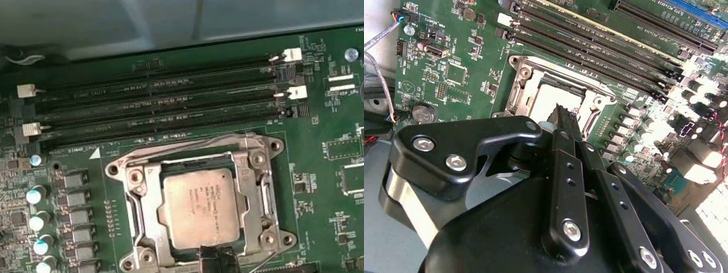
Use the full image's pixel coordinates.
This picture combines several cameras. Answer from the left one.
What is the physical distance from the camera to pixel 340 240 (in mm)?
218

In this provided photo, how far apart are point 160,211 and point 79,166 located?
0.173 ft

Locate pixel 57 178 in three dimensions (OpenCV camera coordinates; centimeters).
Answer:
(-7.1, 2.4, 21.6)

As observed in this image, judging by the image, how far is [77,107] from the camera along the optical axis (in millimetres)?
210

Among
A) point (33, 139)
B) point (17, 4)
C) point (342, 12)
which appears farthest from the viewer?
point (33, 139)

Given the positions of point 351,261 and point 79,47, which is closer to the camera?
point 79,47

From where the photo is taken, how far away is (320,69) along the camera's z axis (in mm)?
211

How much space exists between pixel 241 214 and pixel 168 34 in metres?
0.107

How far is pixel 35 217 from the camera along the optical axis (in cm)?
21.0

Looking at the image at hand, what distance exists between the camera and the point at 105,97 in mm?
211

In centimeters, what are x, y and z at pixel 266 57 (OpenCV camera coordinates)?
(4.8, -4.5, 20.7)

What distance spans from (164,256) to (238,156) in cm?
7.0

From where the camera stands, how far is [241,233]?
0.213 meters

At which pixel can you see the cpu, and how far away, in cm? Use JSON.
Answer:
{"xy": [198, 208], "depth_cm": 20.9}

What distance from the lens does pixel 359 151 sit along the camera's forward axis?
0.215 metres

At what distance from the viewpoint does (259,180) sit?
21.2 centimetres

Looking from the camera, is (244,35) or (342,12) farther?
(244,35)

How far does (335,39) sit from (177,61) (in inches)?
3.68
